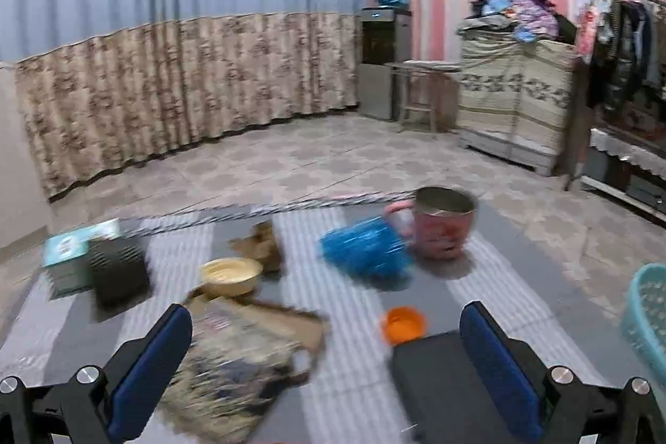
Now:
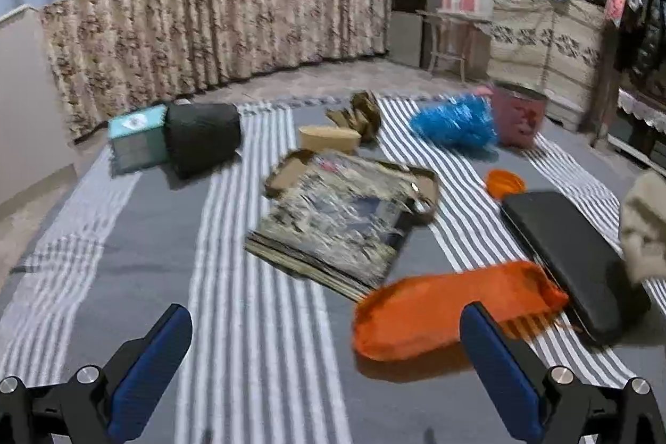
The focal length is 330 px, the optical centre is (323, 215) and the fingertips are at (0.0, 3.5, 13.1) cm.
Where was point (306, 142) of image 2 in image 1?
[206, 283]
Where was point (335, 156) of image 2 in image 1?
[219, 311]
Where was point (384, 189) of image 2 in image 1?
[260, 350]
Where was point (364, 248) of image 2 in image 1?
[229, 415]
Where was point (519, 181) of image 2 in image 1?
[420, 320]
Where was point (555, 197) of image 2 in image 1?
[453, 340]
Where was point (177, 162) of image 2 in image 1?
[99, 294]
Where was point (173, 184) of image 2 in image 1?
[98, 314]
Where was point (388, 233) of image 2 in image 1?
[253, 402]
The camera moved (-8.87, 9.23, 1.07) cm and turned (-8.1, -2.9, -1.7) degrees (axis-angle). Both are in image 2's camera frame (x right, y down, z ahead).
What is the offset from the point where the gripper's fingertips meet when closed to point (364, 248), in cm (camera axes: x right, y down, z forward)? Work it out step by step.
Same point in image 1: (229, 415)
Lens distortion: too large to triangulate
Depth ~ 20.9 cm
Right of the camera = (x - centre x) * depth / focal length = (364 - 323) * 20.9 / 330 = 2.6 cm
Down from the camera = (y - centre y) * depth / focal length = (248 - 215) * 20.9 / 330 = 2.1 cm
From the fingertips = (right, down, depth) - fingertips = (2.6, 2.1, 20.9) - (0.0, 3.5, 13.1) = (2.6, -1.4, 7.8) cm
Between the fingers? no
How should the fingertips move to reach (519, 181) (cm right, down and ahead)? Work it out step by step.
Same point in image 1: (420, 320)
Lens distortion: too large to triangulate
Depth ~ 28.0 cm
Right of the camera ~ 19.2 cm
Down from the camera ~ -3.3 cm
From the fingertips = (right, down, depth) - fingertips = (19.2, -3.3, 28.0) - (0.0, 3.5, 13.1) = (19.2, -6.8, 14.9) cm
Between the fingers? no
